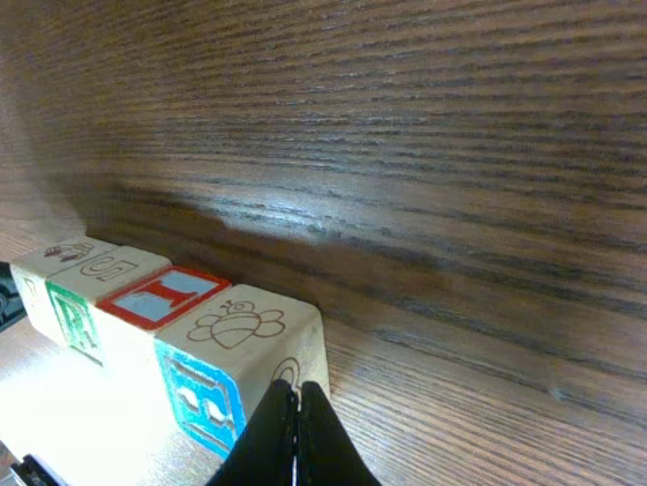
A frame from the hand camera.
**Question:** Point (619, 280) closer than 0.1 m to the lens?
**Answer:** yep

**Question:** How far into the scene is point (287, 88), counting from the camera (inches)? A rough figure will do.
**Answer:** The depth is 4 in.

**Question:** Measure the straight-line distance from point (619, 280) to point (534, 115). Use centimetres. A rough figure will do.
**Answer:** 3 cm

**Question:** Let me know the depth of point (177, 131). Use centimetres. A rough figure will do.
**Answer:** It's roughly 12 cm from the lens.

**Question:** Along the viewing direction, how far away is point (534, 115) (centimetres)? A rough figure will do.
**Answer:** Point (534, 115) sits about 7 cm away.

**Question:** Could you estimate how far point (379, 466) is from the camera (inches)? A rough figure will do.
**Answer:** About 5 in.

